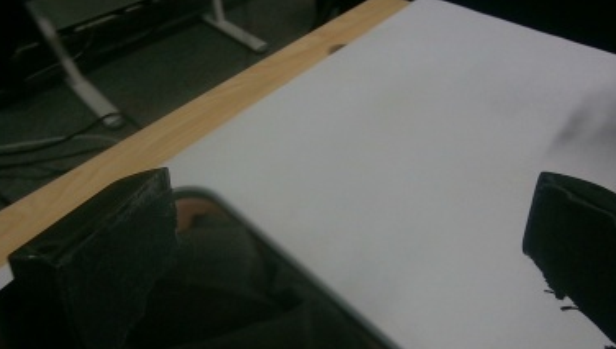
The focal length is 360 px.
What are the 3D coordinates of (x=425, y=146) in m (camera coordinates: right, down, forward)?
(0.146, -0.035, 0.438)

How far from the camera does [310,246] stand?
35.1 cm

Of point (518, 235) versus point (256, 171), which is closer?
point (518, 235)

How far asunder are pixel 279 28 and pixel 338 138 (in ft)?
5.258

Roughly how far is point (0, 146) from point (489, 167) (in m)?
1.660

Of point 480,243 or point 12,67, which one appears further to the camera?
point 12,67

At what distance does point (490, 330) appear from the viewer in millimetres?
297

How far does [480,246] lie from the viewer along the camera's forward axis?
0.347m

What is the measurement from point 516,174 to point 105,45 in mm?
1997

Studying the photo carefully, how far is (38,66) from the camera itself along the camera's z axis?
1617mm

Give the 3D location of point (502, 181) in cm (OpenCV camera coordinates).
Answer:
(22.2, 0.8, 40.0)

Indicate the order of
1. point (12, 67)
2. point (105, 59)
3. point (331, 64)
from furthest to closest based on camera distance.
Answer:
point (105, 59) > point (12, 67) > point (331, 64)

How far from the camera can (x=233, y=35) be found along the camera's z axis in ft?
5.893

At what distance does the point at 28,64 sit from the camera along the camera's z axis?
1620mm

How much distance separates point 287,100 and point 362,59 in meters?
0.155

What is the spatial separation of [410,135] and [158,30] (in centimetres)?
186.0

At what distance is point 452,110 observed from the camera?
0.481 m

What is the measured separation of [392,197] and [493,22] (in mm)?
468

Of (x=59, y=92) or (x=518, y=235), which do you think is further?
(x=59, y=92)

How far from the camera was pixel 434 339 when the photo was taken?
29.3 cm

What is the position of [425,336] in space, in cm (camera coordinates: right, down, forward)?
(9.8, 13.5, 29.5)

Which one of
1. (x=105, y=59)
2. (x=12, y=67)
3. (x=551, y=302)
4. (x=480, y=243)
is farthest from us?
(x=105, y=59)

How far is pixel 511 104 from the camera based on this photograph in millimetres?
488
